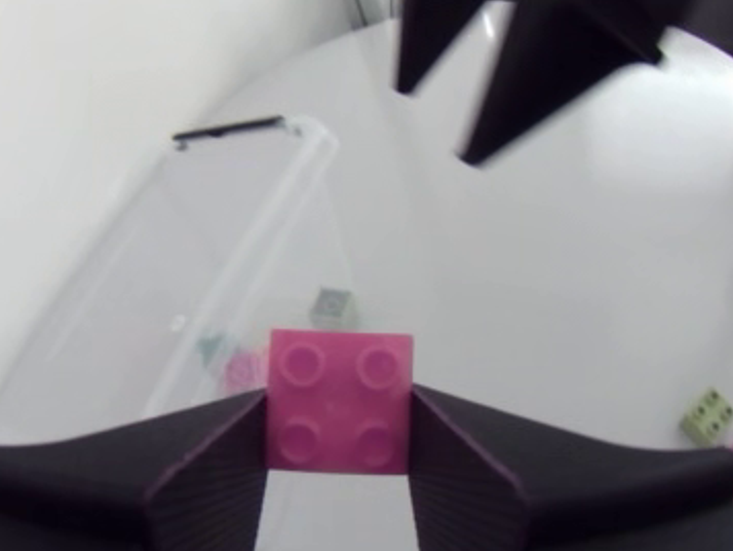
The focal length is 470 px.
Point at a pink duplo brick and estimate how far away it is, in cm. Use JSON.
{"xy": [339, 373], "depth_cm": 9.9}
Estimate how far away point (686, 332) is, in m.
0.28
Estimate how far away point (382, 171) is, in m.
0.53
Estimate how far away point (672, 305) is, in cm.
30.2
